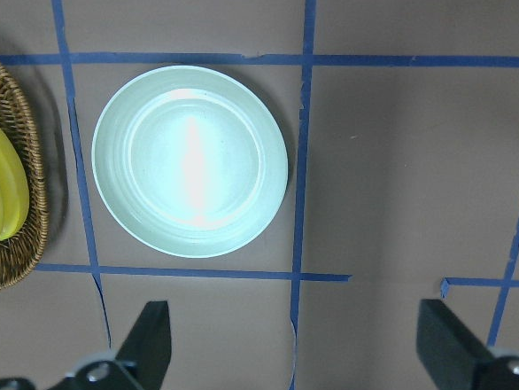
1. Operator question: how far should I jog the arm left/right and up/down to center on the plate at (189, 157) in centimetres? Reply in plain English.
Shift it 9.3 centimetres to the left and 3.6 centimetres up.
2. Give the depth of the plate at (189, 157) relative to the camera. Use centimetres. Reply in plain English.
Looks like 42.8 centimetres.
